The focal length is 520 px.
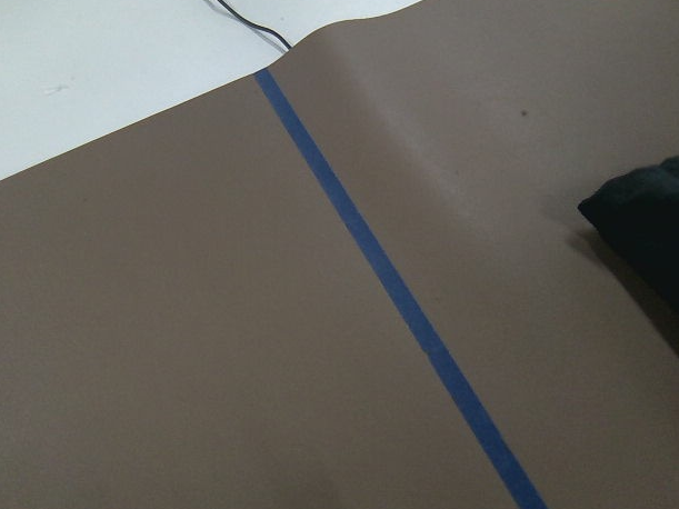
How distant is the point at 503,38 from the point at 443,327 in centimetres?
20.1

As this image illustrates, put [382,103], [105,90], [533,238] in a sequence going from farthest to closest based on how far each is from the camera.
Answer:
[105,90]
[382,103]
[533,238]

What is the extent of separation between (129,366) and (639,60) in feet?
1.11

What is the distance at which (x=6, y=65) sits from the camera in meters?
0.52

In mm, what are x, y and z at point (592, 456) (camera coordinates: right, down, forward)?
(107, 85, 217)

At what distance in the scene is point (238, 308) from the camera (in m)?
0.26

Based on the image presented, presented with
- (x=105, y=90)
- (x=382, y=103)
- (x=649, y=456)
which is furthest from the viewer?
(x=105, y=90)

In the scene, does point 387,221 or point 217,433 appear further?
point 387,221

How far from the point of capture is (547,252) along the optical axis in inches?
10.33

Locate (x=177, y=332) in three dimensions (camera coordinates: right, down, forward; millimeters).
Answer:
(-82, 40, 259)

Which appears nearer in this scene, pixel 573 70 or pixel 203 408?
pixel 203 408

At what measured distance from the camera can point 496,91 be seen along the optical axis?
0.31m

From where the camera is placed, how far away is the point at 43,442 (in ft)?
0.79

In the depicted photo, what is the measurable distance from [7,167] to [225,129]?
260mm

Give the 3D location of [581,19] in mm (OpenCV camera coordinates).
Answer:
(156, -152, 336)

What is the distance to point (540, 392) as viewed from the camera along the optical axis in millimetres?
230

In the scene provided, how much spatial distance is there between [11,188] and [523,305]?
0.985ft

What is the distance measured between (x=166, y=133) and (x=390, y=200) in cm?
14.7

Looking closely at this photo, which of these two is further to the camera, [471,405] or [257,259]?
[257,259]

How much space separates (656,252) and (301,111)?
0.21 m

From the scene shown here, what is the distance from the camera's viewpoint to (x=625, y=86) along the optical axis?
30.8 cm

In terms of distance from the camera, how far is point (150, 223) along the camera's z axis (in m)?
0.29

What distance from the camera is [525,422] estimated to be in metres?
0.23
